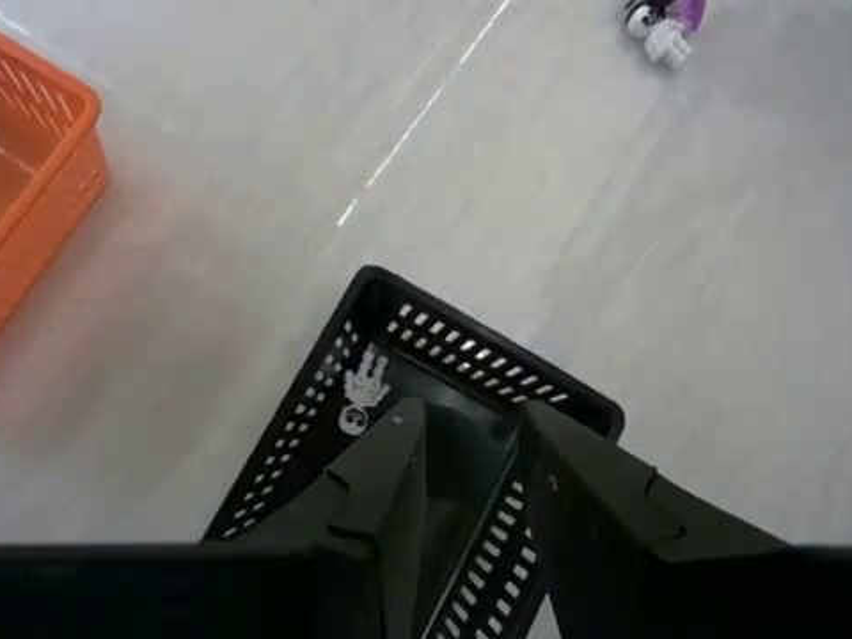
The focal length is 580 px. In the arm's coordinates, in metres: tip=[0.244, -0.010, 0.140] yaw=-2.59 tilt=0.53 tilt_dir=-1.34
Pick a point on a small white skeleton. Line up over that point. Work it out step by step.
Small white skeleton: pixel (364, 386)
Where the gripper would land: (386, 417)
Error right in the image ≈ -0.011 m
Error up in the image ≈ 0.014 m
Image right, in the arm's axes = (cos(yaw), sin(yaw)) = (cos(-2.59), sin(-2.59)) = (-0.852, -0.524)
Image up, in the arm's axes = (-sin(yaw), cos(yaw)) = (0.524, -0.852)
Move = error right * image right + error up * image up = -0.011 * (-0.852, -0.524) + 0.014 * (0.524, -0.852) = (0.017, -0.006) m
Target = tip + move = (0.244, -0.010) + (0.017, -0.006) = (0.261, -0.016) m
Length of the move = sqrt(0.017^2 + (-0.006)^2) = 0.018 m
Lined up to begin with (within 0.02 m)? 0.018 < 0.02, so yes
